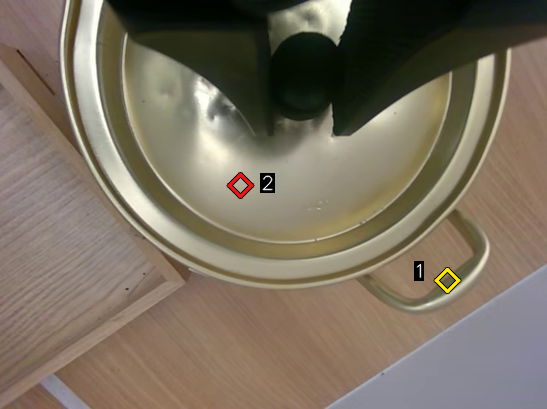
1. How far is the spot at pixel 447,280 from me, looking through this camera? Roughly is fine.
Around 0.13 m
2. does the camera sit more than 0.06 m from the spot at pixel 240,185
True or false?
True
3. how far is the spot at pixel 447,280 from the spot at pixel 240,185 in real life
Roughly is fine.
Around 0.09 m
